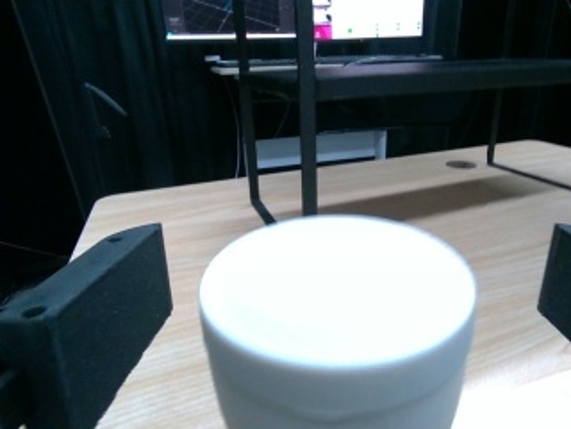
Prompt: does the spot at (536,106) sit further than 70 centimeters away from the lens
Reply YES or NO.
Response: YES

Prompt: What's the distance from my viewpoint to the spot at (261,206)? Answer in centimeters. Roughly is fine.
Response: 54 centimeters from the camera.

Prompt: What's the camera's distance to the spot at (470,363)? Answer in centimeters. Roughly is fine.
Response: 26 centimeters.

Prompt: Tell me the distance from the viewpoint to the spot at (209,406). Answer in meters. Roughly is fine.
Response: 0.24 meters.

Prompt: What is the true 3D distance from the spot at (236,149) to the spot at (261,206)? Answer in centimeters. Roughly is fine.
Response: Best guess: 170 centimeters.

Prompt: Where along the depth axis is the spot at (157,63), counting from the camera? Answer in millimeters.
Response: Approximately 1942 millimeters.

